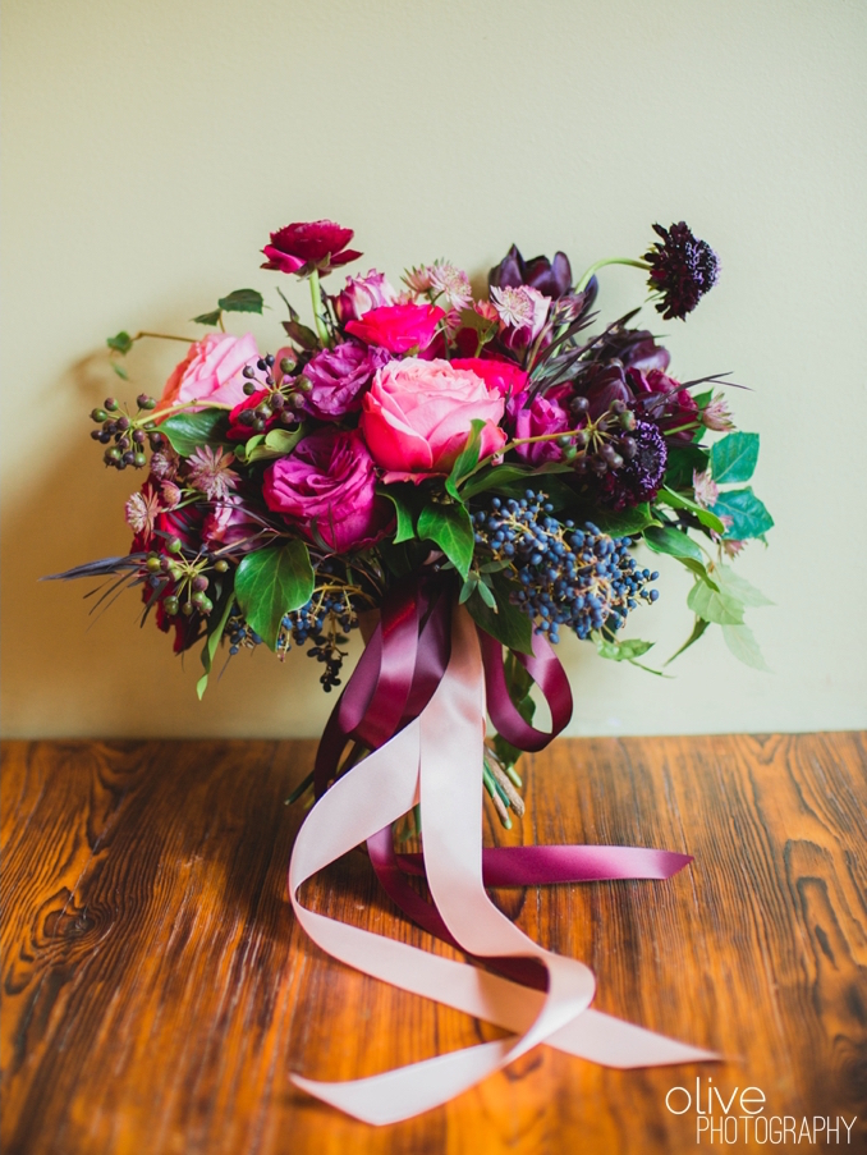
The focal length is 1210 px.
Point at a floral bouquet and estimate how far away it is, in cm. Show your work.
Location: (441, 578)
Opposite edges: (416, 271), (480, 1077)
Apparent span = √((480 - 416)² + (1077 - 271)²) = 809 px
Physical span ≈ 44.8 cm
Depth = focal length × physical span / apparent span = 1210 × 44.8 / 809 = 67.0 cm
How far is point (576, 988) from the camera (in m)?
0.61
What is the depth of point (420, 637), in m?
0.71
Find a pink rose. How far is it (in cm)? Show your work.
Location: (427, 417)
Opposite edges: (361, 429), (503, 403)
Apparent span = √((503 - 361)² + (429 - 403)²) = 144 px
Physical span ≈ 7.5 cm
Depth = focal length × physical span / apparent span = 1210 × 7.5 / 144 = 63.0 cm
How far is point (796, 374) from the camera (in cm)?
82.0
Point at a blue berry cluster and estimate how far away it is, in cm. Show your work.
Location: (563, 567)
Opposite edges: (478, 510), (631, 609)
Apparent span = √((631 - 478)² + (609 - 510)²) = 182 px
Physical span ≈ 9.6 cm
Depth = focal length × physical span / apparent span = 1210 × 9.6 / 182 = 63.8 cm
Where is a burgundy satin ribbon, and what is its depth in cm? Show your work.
Location: (403, 701)
Opposite edges: (376, 628), (541, 985)
Apparent span = √((541 - 376)² + (985 - 628)²) = 393 px
Physical span ≈ 23.1 cm
Depth = focal length × physical span / apparent span = 1210 × 23.1 / 393 = 71.1 cm
